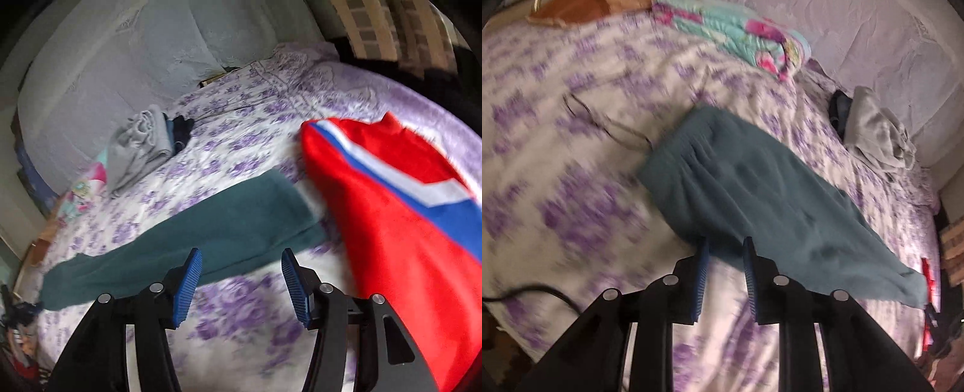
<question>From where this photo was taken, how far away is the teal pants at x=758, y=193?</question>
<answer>16.9 centimetres</answer>
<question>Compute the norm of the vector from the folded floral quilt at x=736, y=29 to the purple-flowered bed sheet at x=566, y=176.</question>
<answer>46.8 centimetres</answer>
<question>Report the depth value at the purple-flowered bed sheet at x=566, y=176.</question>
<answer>10.6 centimetres</answer>
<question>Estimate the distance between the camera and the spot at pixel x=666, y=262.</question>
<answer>11.1 centimetres</answer>
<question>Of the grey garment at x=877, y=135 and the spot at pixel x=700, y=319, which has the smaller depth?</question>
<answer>the spot at pixel x=700, y=319</answer>
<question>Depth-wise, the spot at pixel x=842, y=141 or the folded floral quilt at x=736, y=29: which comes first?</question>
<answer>the folded floral quilt at x=736, y=29</answer>
